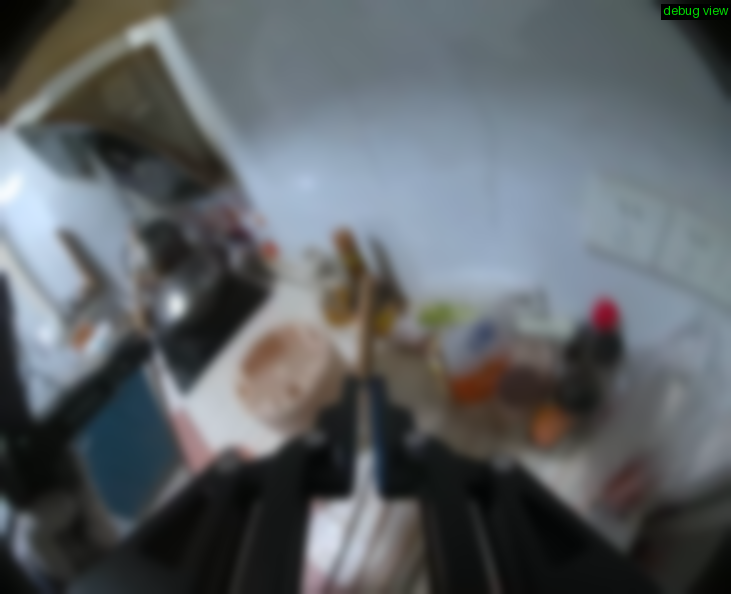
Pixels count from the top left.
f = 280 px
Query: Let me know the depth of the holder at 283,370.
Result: 33.3 centimetres
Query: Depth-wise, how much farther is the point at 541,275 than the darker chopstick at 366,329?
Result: 17.4 centimetres
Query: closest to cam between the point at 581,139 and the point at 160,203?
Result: The point at 581,139
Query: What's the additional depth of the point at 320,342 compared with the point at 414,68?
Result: 14.3 centimetres
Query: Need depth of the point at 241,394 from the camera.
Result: 32.6 centimetres
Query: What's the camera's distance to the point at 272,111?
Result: 34.1 centimetres
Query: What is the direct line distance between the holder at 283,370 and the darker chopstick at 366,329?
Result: 23.8 centimetres
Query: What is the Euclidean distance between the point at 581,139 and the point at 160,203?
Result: 130.5 centimetres
